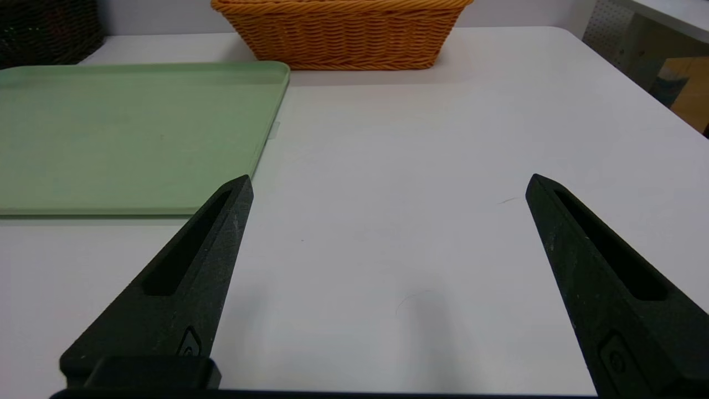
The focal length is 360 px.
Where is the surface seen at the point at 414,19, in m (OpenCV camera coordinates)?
(0.062, -0.197, 0.385)

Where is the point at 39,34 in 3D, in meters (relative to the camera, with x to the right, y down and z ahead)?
(-0.388, -0.204, 0.435)

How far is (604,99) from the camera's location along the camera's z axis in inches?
14.91

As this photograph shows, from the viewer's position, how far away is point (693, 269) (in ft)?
0.716

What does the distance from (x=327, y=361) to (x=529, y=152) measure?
244mm

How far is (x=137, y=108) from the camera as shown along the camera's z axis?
38.9 cm

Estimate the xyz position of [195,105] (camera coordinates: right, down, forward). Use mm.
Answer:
(-177, -105, 390)

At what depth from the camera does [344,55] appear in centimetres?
43.4

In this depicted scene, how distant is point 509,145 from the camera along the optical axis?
0.322m

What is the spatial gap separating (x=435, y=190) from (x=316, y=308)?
0.132 meters

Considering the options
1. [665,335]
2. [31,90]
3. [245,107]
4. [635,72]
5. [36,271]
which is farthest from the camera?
[635,72]

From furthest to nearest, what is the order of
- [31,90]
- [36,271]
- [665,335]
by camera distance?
1. [31,90]
2. [36,271]
3. [665,335]

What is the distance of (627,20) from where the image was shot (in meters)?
0.767

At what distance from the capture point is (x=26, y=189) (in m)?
0.293

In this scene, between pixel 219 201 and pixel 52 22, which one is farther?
pixel 52 22

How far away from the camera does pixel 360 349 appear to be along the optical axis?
18.9cm

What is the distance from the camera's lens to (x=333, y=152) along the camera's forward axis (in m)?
0.321

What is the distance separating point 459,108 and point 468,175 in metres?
0.112

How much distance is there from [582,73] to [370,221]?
35.3cm

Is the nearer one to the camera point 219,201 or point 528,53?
point 219,201

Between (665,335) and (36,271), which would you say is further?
(36,271)

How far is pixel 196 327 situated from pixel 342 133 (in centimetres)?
28.2

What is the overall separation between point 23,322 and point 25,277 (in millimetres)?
37
